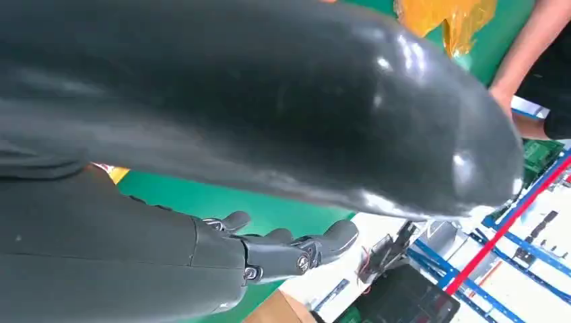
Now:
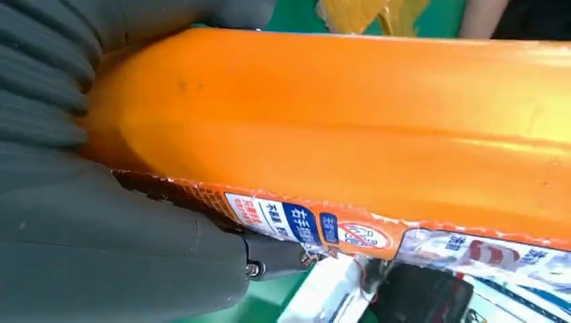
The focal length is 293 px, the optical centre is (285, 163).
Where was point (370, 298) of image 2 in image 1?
[363, 289]
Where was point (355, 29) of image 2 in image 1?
[421, 29]
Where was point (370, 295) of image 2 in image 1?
[364, 286]
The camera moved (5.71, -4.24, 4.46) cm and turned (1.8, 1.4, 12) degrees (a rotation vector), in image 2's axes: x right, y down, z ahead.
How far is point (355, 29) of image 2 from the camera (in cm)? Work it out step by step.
Match in image 1: (421, 29)
Lens distortion: small
With the camera's turn undone = (421, 29) rotated by (-1.8, -1.4, -12) degrees = (382, 17)
Parallax in x = 382 − 355 = 27 px
Pixels from centre = 382 − 285 = 97 px
Depth = (focal length × move right − pixels from centre × move ahead) ÷ parallax = (293 × 5.71 − 97 × 4.46) ÷ 27 = (1673.03 − 432.62) ÷ 27 = 1240.41 ÷ 27 = 45.9 cm
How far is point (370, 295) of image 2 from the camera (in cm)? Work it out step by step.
Match in image 1: (364, 286)
Lens distortion: small
With the camera's turn undone = (364, 286) rotated by (-1.8, -1.4, -12) degrees = (382, 277)
Parallax in y = 277 − 295 = -18 px
Pixels from centre = 277 − 163 = 114 px
Depth = (focal length × move down − pixels from centre × move ahead) ÷ parallax = (293 × (-4.24) − 114 × 4.46) ÷ (-18) = (-1242.32 − 508.44) ÷ (-18) = -1750.76 ÷ (-18) = 97.3 cm
